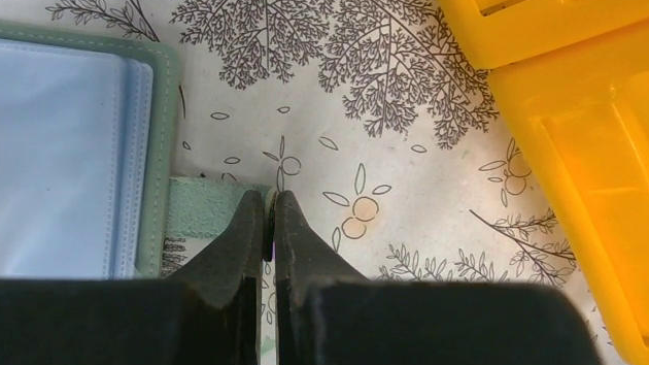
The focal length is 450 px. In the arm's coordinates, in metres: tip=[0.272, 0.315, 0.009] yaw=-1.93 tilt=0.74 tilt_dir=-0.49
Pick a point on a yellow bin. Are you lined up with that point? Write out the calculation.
Yellow bin: at (572, 4)
Where the gripper would land if lowered straight down: (268, 197)
Error right in the image ≈ 0.067 m
Error up in the image ≈ 0.057 m
Image right, in the arm's axes = (cos(yaw), sin(yaw)) = (cos(-1.93), sin(-1.93)) = (-0.352, -0.936)
Image up, in the arm's axes = (-sin(yaw), cos(yaw)) = (0.936, -0.352)
Move = error right × image right + error up × image up = 0.067 × (-0.352, -0.936) + 0.057 × (0.936, -0.352) = (0.030, -0.083) m
Goal = tip + move = (0.272, 0.315) + (0.030, -0.083) = (0.302, 0.232) m
Length of the move = √(0.030² + (-0.083)²) = 0.088 m
Lined up (within 0.02 m)? 0.088 ≥ 0.02, so no
